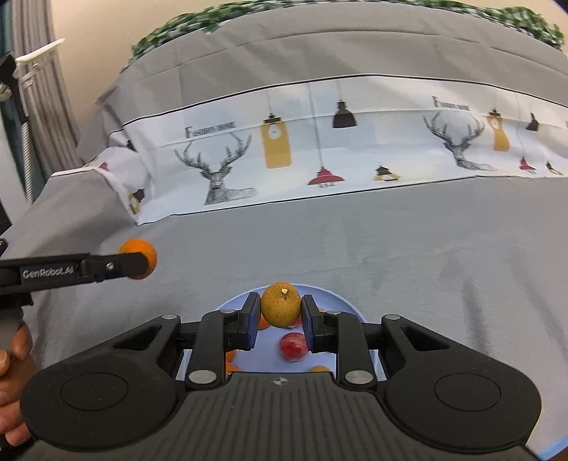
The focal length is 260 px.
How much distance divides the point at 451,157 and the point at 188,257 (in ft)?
2.103

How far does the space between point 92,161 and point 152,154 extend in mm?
198

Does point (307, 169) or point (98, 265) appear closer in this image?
point (98, 265)

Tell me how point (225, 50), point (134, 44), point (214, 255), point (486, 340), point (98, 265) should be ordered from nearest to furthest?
point (98, 265) → point (486, 340) → point (214, 255) → point (225, 50) → point (134, 44)

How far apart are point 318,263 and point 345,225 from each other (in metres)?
0.098

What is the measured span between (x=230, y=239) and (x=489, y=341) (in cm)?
42.2

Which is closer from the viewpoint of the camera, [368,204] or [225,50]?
[368,204]

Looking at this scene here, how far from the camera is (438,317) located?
0.854 ft

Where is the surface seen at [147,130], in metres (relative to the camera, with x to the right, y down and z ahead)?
(-0.342, -0.276, 0.578)

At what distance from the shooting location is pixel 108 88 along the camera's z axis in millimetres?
560

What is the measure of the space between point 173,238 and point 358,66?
1.834ft

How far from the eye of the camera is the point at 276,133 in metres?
0.593

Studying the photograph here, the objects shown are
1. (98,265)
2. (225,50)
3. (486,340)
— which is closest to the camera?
(98,265)

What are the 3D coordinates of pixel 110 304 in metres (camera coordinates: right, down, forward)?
(-0.285, 0.109, 0.366)

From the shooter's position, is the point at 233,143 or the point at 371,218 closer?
the point at 371,218

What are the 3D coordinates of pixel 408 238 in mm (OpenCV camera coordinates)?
(198, -1, 382)

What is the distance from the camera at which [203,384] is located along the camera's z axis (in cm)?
5.4

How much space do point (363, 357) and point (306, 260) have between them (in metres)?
0.322

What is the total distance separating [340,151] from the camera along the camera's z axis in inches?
23.22

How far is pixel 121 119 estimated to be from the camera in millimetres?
570

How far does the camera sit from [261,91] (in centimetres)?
55.8

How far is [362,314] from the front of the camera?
0.962 ft

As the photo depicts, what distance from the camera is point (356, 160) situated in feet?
1.914
